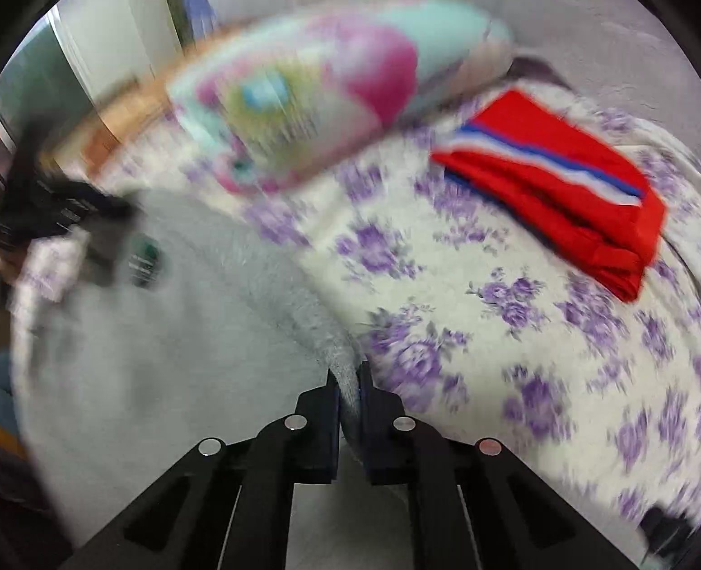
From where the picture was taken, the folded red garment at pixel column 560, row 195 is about 176 millimetres away.
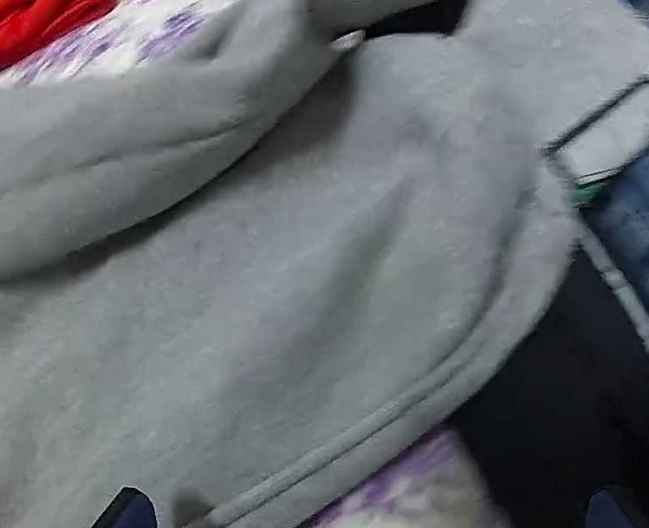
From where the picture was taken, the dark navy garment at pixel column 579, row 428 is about 128 millimetres away.
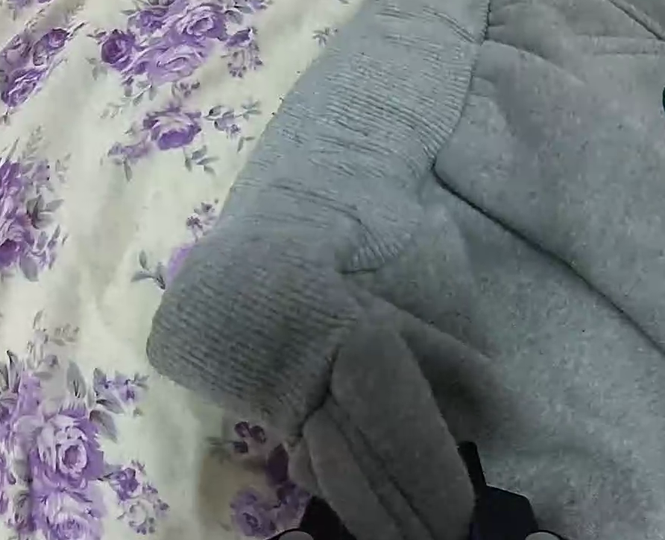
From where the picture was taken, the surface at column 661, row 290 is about 122 millimetres away.
